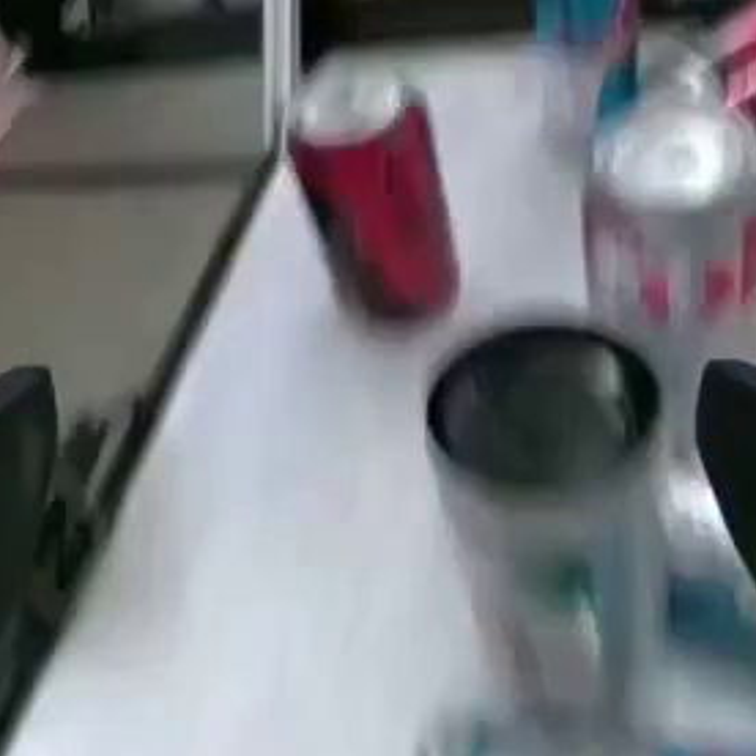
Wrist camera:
Input: If you spun the picture half a turn, which of the silver can at pixel (549,393) or the red can at pixel (360,138) would sit higher in the frame?
Output: The silver can.
Input: In a camera frame with z pointing forward, is the z-offset from the red can at pixel (360,138) to the silver can at pixel (549,393) positive or negative?
Output: Negative.
Input: If the silver can at pixel (549,393) were slid sideways to the nearer side edge of the photo, which edge would it reach, right or left?
Output: Right.
Input: If you trim the photo inward from its right edge, which gets cut off first, the silver can at pixel (549,393) or the red can at pixel (360,138)?
Output: The silver can.
Input: Calling sorted(objects, key=lambda o: o.y) on pixel coordinates with y pointing down, which is last, the red can at pixel (360,138) or the silver can at pixel (549,393)?
Output: The silver can.
